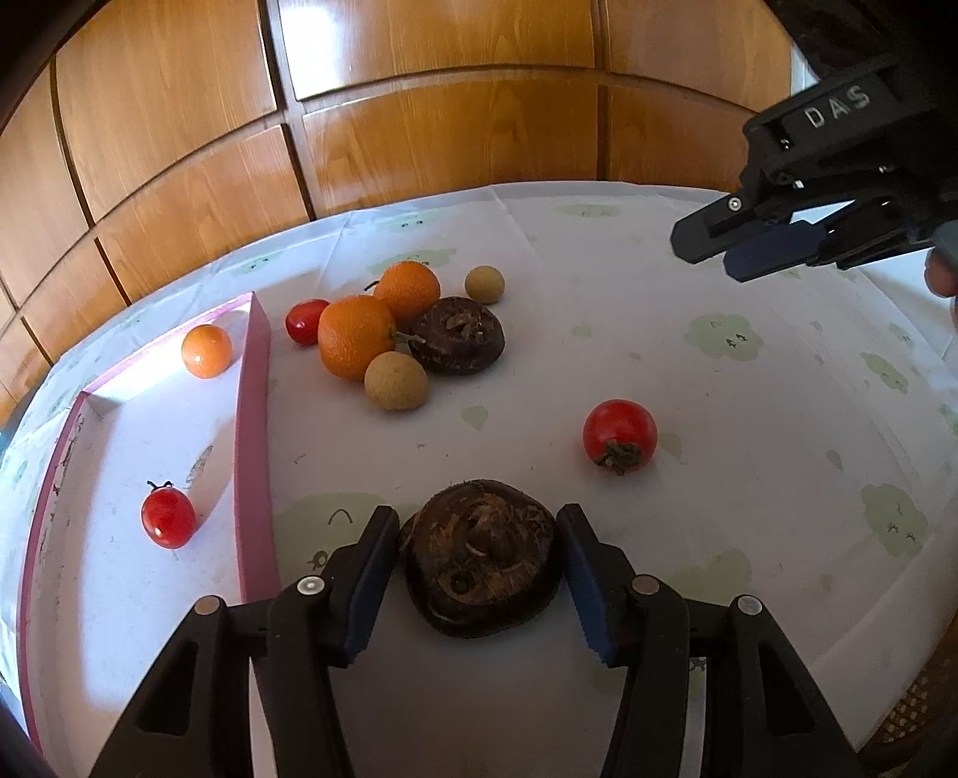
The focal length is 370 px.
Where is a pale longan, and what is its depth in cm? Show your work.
Pixel: (395, 380)
Endpoints: (364, 382), (429, 382)
Size in the image = 429 - 364 = 65 px
Real size ~ 2.8 cm
Depth = focal length * real size / size in the image = 370 * 2.8 / 65 = 15.9 cm
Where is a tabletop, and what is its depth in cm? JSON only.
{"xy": [748, 419], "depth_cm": 14.0}
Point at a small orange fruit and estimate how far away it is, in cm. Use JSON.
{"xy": [206, 350], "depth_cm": 17.1}
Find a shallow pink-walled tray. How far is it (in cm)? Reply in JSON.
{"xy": [254, 419], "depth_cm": 14.4}
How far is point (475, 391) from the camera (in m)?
0.166
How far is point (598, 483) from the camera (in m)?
0.129
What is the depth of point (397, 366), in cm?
15.0
